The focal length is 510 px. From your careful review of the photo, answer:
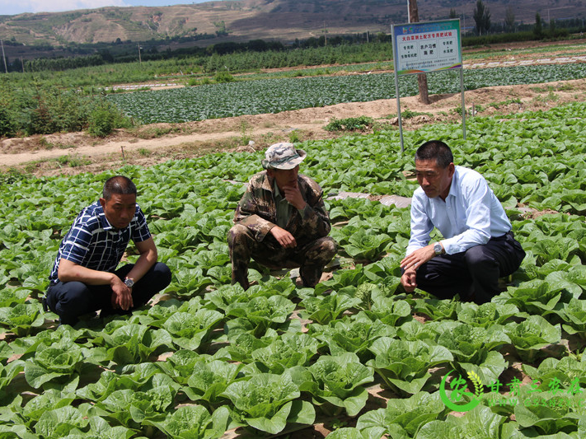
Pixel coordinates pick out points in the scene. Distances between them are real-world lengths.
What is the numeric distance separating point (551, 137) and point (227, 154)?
248 inches

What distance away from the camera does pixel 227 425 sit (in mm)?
2568

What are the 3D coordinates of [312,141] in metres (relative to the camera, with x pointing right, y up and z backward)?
(0.47, 1.84, -12.03)

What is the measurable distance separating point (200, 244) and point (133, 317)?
1773 mm

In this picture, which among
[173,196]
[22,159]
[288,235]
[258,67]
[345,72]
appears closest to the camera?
[288,235]

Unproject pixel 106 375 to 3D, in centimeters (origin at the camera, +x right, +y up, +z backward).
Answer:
(-107, -90, -296)

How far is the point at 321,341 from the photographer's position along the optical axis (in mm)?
3248

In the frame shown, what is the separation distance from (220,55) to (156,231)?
2743 inches

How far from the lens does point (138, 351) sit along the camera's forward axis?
10.8 feet

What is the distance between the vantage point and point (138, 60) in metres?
77.7

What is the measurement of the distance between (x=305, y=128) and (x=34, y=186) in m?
8.33

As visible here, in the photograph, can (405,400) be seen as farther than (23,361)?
No

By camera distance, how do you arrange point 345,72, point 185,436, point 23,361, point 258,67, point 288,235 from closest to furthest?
1. point 185,436
2. point 23,361
3. point 288,235
4. point 345,72
5. point 258,67

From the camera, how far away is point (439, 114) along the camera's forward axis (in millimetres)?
16200

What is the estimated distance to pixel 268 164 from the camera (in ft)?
12.9

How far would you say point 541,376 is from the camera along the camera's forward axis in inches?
101

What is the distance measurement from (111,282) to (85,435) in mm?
1311

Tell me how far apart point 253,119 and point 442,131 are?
865 centimetres

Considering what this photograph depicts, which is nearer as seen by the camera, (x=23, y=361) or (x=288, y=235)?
(x=23, y=361)

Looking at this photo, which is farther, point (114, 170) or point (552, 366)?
point (114, 170)

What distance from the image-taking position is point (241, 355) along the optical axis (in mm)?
3101

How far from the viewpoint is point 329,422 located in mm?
2709

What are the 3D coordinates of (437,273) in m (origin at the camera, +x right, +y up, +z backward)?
(1.05, -0.40, -3.69)
